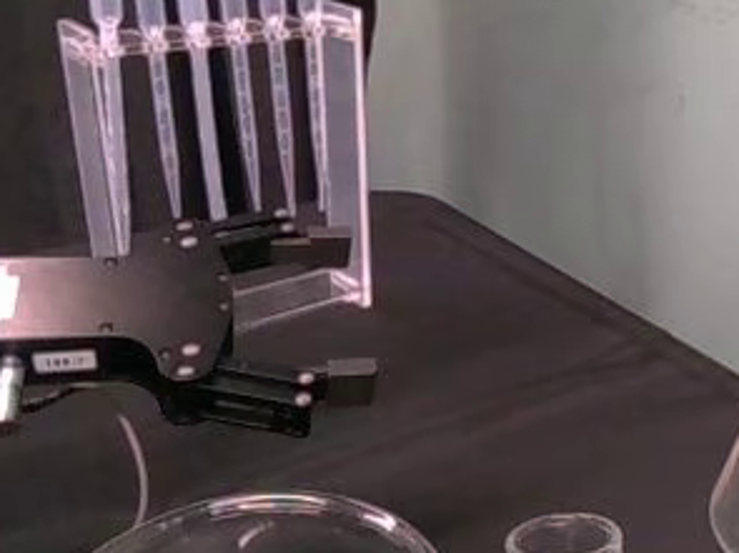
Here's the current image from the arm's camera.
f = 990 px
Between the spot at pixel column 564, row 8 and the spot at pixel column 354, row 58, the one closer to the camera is the spot at pixel column 354, row 58.
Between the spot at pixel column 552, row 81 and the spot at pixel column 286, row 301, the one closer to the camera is the spot at pixel column 286, row 301.
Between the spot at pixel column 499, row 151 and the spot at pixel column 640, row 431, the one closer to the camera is the spot at pixel column 640, row 431.
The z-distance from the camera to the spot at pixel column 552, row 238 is 119.5 cm.
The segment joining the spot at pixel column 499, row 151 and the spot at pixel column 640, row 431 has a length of 80.4 cm.
